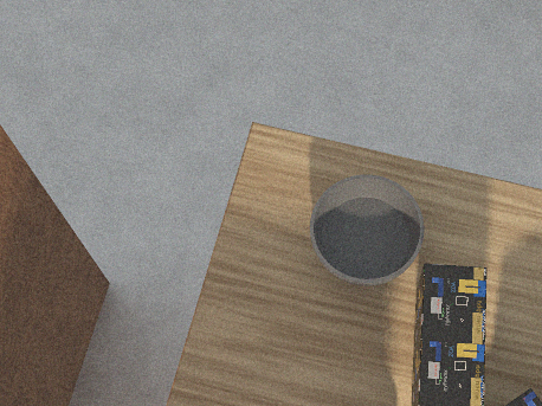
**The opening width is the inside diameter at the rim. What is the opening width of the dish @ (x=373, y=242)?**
About 89 mm.

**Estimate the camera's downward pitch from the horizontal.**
About 70°.

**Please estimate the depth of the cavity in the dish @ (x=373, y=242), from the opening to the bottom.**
About 30 mm.

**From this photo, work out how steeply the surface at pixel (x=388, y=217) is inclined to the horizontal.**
About 0°.

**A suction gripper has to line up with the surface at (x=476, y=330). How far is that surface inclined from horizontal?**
About 0°.

